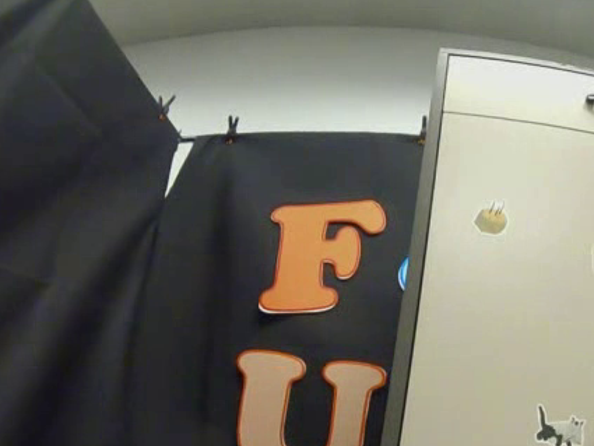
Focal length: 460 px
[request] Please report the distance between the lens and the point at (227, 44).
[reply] Approximately 238.1 cm.
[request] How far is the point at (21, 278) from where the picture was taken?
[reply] Approximately 69.5 cm.
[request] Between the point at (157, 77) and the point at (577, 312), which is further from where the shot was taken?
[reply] The point at (157, 77).
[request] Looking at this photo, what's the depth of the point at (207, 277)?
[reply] Approximately 108.1 cm.
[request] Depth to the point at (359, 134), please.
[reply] Approximately 120.1 cm.
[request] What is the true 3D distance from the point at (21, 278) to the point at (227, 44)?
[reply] Approximately 210.4 cm.
